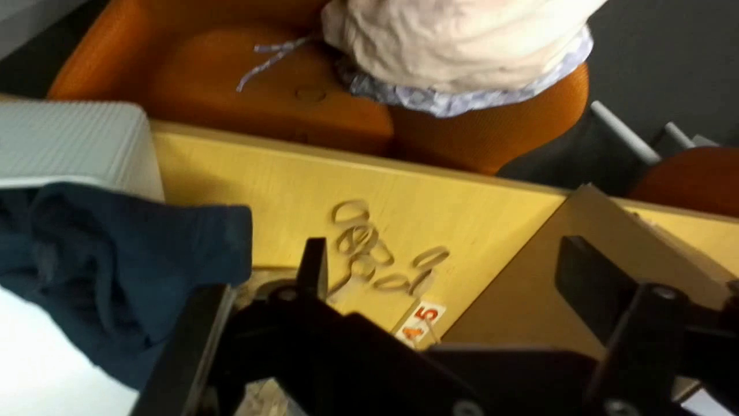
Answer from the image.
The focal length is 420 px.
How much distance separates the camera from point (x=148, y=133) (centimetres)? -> It's roughly 40.1 cm from the lens.
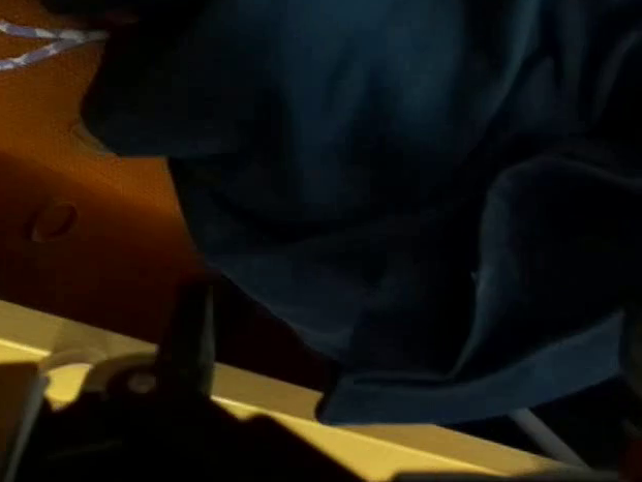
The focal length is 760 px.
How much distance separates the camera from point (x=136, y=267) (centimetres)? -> It's roughly 72.0 cm from the lens.
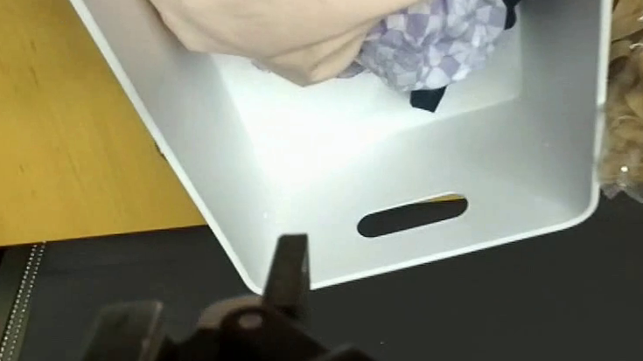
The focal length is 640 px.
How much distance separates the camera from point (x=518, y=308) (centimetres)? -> It's roughly 62.3 cm from the lens.
